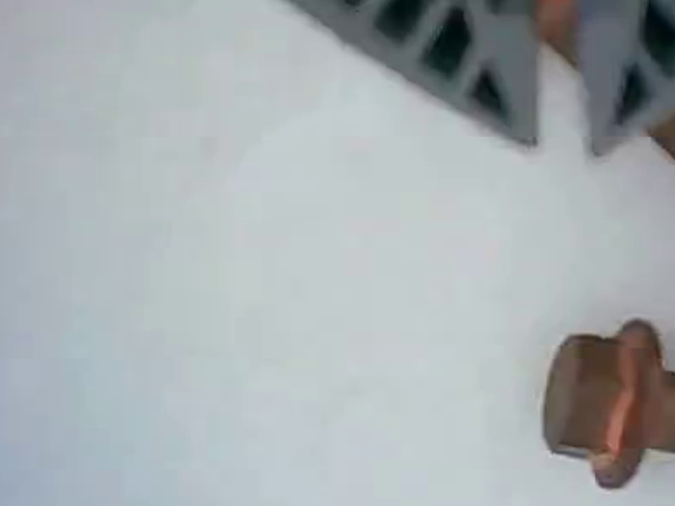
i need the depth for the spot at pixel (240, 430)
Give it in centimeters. 19.0
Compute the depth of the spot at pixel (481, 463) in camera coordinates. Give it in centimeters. 19.1
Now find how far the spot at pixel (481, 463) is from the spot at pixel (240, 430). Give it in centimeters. 5.9
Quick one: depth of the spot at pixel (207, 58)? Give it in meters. 0.226
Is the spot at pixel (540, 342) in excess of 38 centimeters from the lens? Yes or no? no
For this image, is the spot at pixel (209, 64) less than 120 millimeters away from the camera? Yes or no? no
